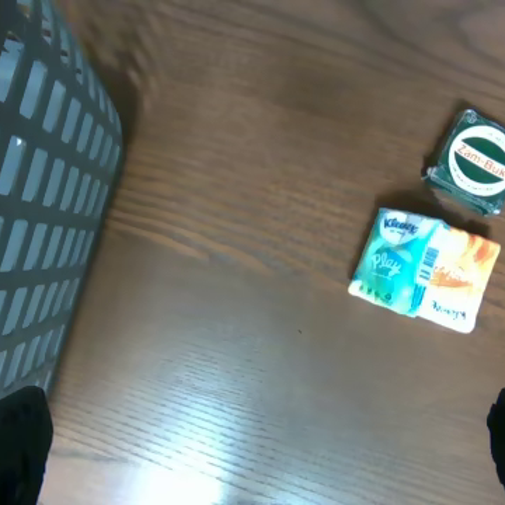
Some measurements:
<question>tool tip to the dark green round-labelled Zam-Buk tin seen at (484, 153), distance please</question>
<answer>roughly 13.2 in</answer>
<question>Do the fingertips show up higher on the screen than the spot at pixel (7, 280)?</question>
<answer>no</answer>
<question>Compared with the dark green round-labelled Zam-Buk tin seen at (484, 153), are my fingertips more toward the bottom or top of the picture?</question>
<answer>bottom</answer>
